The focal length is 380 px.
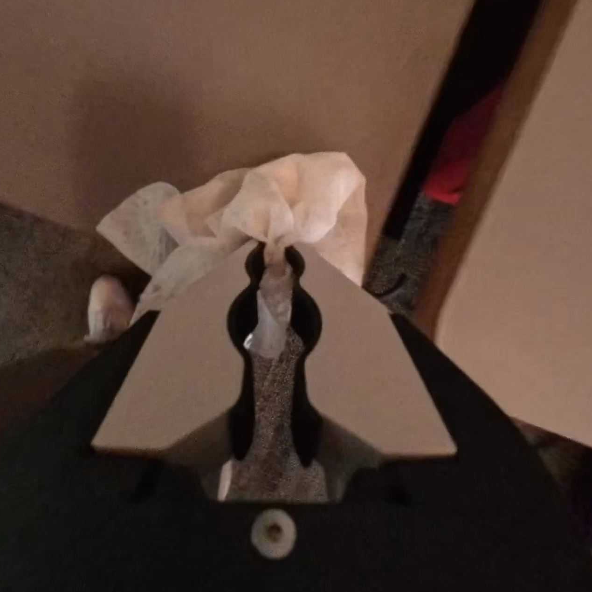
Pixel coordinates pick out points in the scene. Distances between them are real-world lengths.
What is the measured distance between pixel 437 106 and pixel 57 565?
7.19 inches

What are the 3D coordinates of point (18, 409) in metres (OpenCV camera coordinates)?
(-0.266, 0.106, 0.351)

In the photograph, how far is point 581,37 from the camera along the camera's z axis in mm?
122

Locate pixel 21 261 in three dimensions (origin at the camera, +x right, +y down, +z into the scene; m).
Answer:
(-0.692, -0.092, 0.902)

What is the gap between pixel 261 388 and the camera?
0.916 m

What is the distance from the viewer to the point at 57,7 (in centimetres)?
15.1

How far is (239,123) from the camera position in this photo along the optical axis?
155 millimetres

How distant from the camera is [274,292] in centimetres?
13.1

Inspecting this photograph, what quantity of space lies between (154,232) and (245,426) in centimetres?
9.8

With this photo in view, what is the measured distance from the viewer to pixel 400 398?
2.96 inches

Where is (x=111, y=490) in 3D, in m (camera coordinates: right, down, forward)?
(-0.029, 0.030, 0.059)

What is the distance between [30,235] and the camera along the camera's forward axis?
892mm

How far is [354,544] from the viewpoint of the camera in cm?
5.1

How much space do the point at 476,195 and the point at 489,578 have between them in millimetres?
121

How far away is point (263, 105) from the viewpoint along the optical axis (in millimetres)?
153

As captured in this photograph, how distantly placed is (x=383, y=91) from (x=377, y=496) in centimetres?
14.7

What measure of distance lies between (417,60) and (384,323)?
11.8cm
